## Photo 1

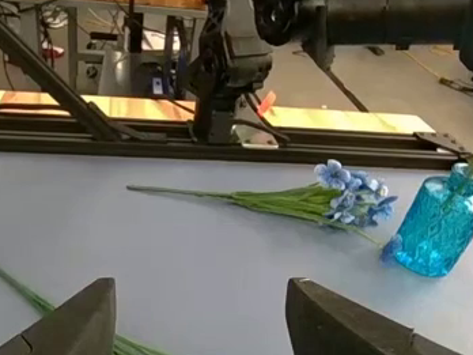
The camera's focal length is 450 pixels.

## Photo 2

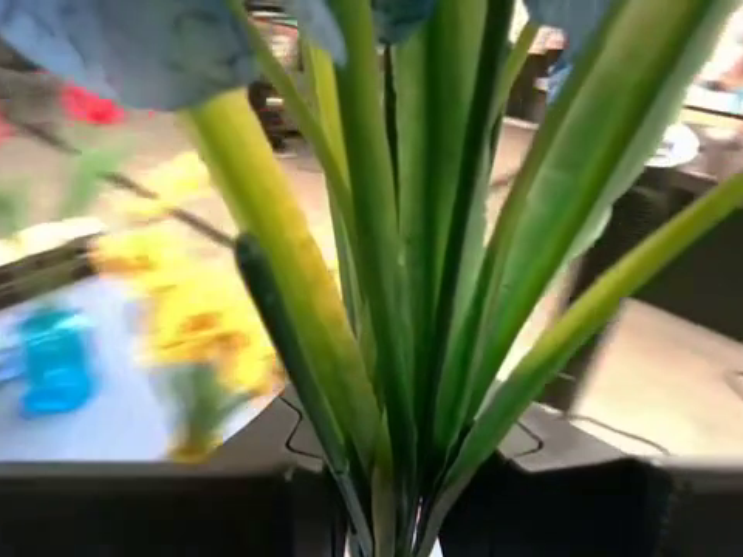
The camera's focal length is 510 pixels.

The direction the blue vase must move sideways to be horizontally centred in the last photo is right.
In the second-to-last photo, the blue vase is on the right.
